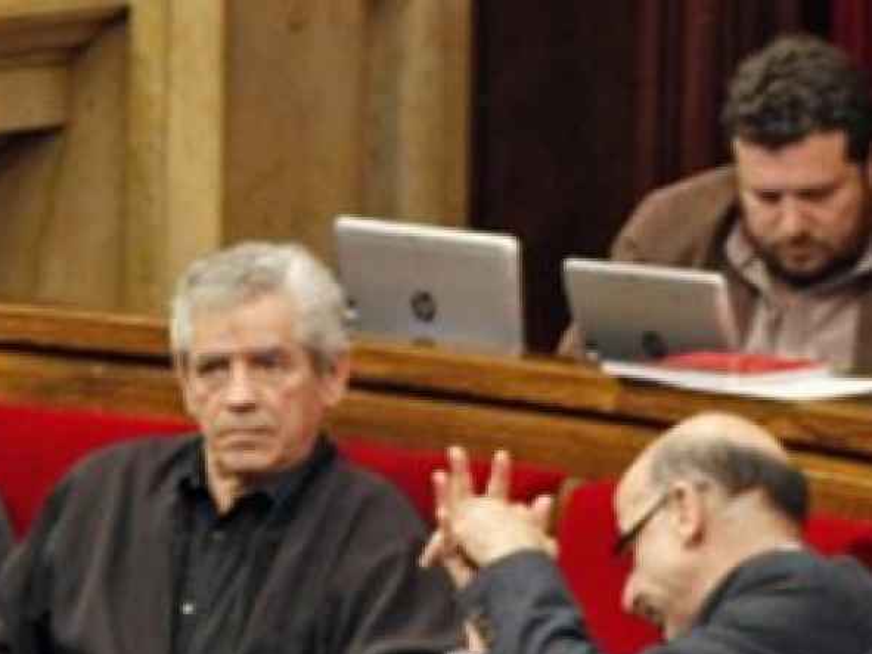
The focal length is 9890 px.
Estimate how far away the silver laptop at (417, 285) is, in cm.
1341.4
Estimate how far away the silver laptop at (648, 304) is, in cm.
1307.8
